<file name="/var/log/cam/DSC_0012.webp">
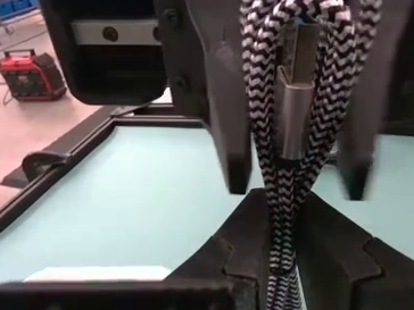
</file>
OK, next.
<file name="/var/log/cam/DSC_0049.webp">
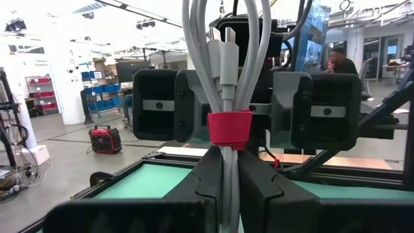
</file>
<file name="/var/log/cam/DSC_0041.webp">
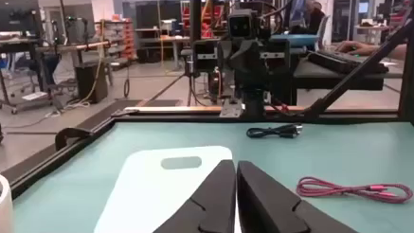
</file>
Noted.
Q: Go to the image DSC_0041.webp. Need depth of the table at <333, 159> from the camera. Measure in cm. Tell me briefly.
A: The table at <333, 159> sits about 55.9 centimeters away.
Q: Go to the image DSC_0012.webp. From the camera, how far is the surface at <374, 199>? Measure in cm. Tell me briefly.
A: Around 47.5 centimeters.
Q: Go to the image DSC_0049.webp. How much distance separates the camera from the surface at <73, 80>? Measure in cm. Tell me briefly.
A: About 545.0 centimeters from the camera.
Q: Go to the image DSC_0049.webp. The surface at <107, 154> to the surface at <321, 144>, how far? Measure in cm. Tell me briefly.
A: It comes to 400.9 centimeters.
